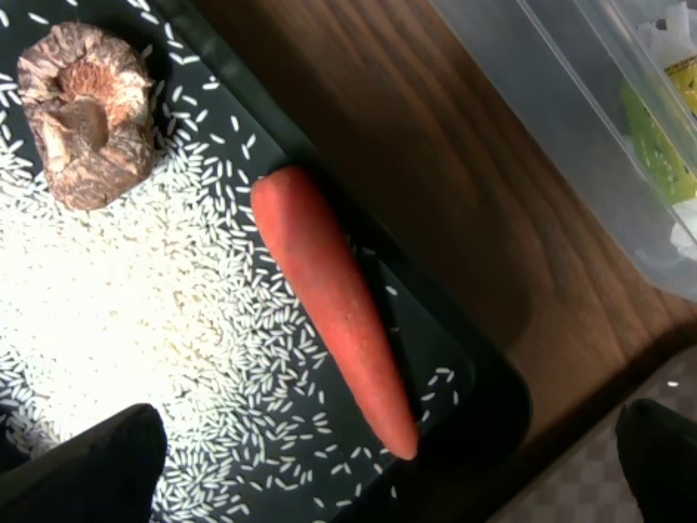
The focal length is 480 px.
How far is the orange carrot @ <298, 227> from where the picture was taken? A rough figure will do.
approx. 18 centimeters

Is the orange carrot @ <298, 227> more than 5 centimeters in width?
no

